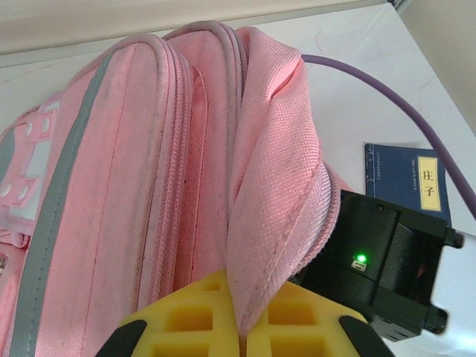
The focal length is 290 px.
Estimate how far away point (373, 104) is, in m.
0.550
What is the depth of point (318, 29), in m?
0.580
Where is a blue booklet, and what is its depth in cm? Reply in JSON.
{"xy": [408, 179], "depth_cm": 48.7}
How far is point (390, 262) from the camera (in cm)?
15.6
